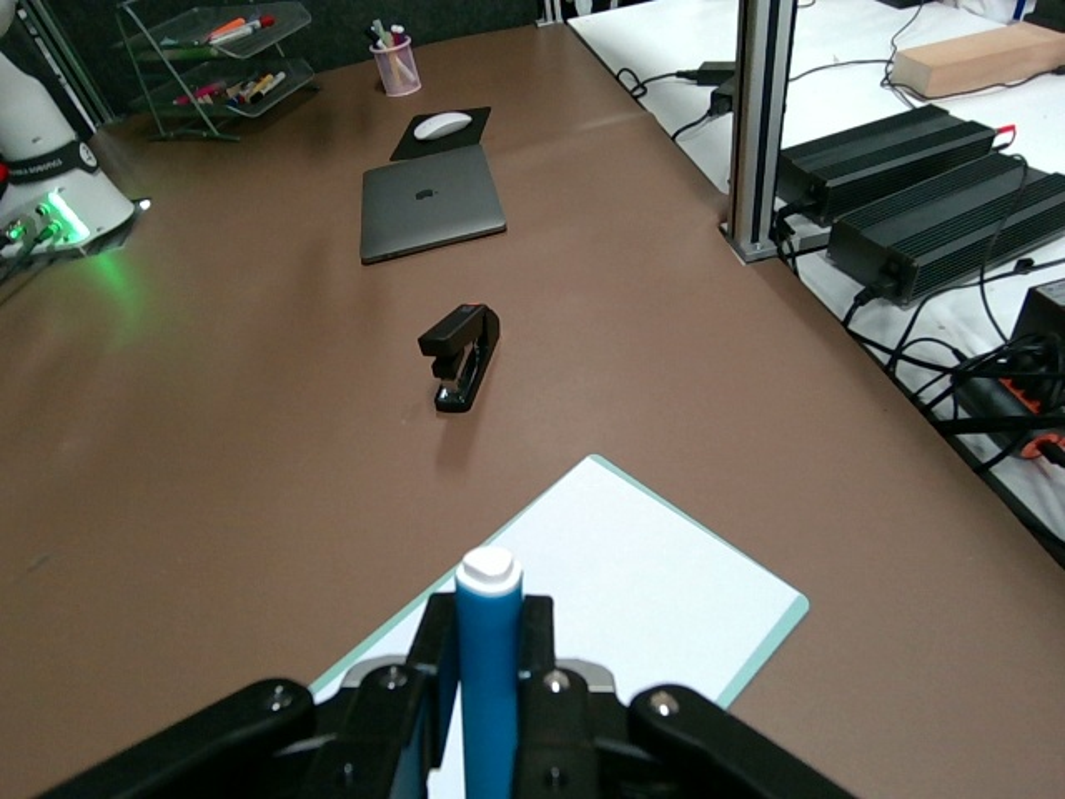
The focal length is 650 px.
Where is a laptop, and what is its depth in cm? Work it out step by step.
Location: (430, 200)
Edges: (361, 218), (492, 186)
Size in pixels = √((492 − 361)² + (218 − 186)²) = 135 px
Actual size ≈ 20.8 cm
Distance from the camera = focal length × actual size / size in pixels = 650 × 20.8 / 135 = 100.1 cm
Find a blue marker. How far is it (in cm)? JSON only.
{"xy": [490, 573], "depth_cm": 14.3}
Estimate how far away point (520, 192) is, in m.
0.992
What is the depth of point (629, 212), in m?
0.899
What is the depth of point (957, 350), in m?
0.608
